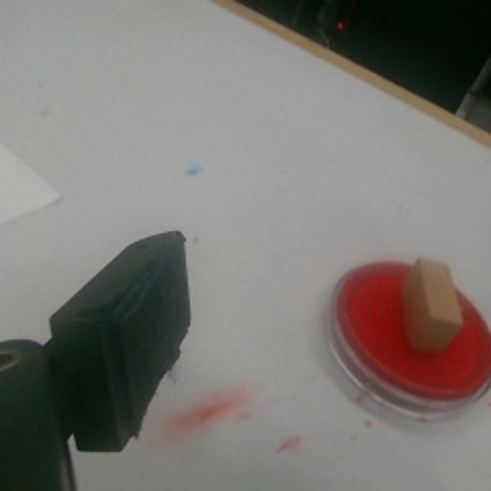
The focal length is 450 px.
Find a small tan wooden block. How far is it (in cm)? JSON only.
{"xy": [430, 301], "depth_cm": 17.9}
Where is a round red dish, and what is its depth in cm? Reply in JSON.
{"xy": [451, 375], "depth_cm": 18.5}
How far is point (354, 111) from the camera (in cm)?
39.9
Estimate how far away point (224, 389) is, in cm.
16.8
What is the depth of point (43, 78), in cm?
28.9
